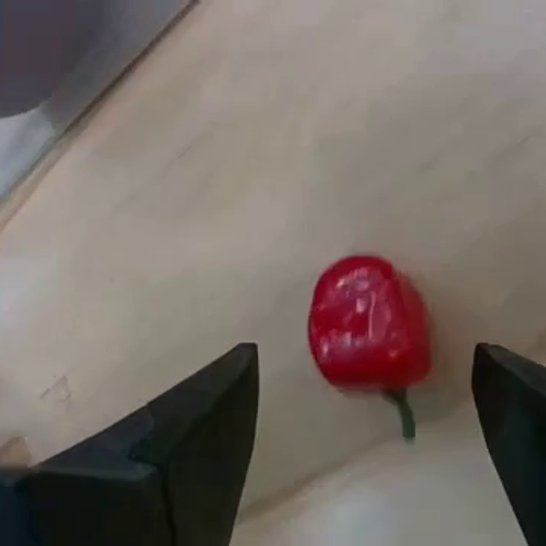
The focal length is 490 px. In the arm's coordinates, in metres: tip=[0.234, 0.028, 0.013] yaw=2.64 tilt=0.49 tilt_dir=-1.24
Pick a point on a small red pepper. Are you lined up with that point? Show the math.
Small red pepper: pixel (367, 317)
Going straight down, the gripper lands at: (372, 360)
Error right in the image ≈ -0.001 m
Error up in the image ≈ 0.010 m
Image right, in the arm's axes = (cos(yaw), sin(yaw)) = (cos(2.64), sin(2.64)) = (-0.877, 0.481)
Image up, in the arm's axes = (-sin(yaw), cos(yaw)) = (-0.481, -0.877)
Move = error right * image right + error up * image up = -0.001 * (-0.877, 0.481) + 0.010 * (-0.481, -0.877) = (-0.004, -0.009) m
Target = tip + move = (0.234, 0.028) + (-0.004, -0.009) = (0.230, 0.019) m
Distance to move = sqrt((-0.004)^2 + (-0.009)^2) = 0.010 m
Lined up (within 0.02 m)? 0.010 < 0.02, so yes
